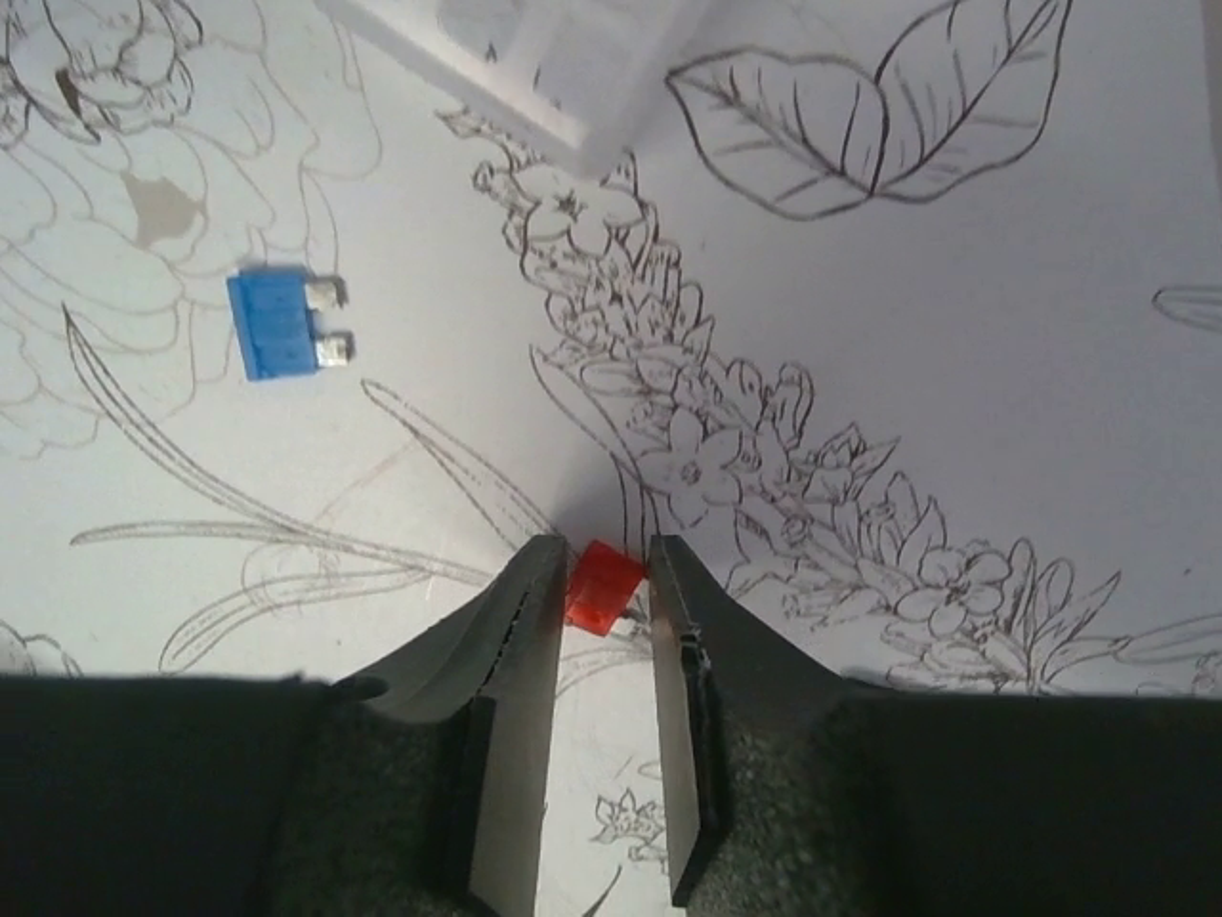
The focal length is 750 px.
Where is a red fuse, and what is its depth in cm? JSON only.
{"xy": [604, 581], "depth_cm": 15.2}
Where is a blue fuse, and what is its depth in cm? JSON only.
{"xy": [273, 300], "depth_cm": 13.4}
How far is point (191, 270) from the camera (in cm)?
13.4
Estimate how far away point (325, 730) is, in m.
0.038
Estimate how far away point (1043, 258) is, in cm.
13.2
